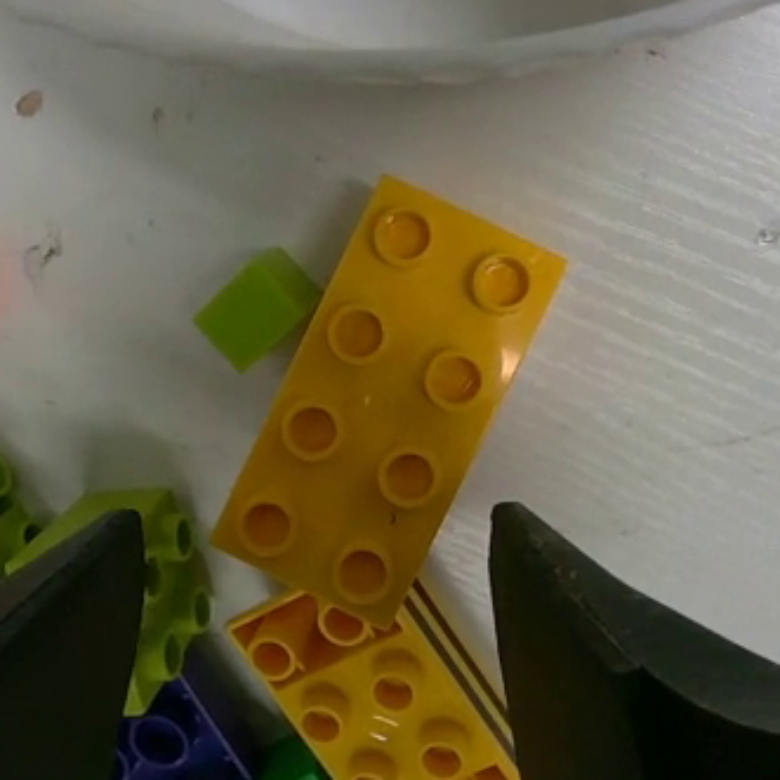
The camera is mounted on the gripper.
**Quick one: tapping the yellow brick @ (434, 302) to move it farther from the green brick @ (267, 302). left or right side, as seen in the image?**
left

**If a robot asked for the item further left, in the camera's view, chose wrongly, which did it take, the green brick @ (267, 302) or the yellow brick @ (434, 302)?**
the yellow brick

